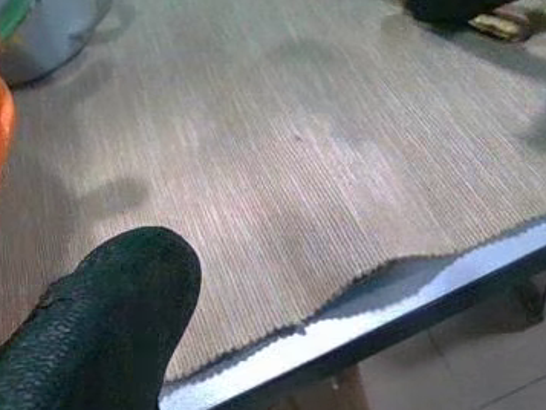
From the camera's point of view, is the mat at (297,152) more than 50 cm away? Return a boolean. false
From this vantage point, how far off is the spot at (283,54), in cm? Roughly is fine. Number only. 28
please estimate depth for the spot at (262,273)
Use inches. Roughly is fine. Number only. 8
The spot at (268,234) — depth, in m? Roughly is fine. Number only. 0.22
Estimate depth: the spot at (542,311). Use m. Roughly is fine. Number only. 0.84
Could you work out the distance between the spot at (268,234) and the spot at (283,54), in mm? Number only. 102
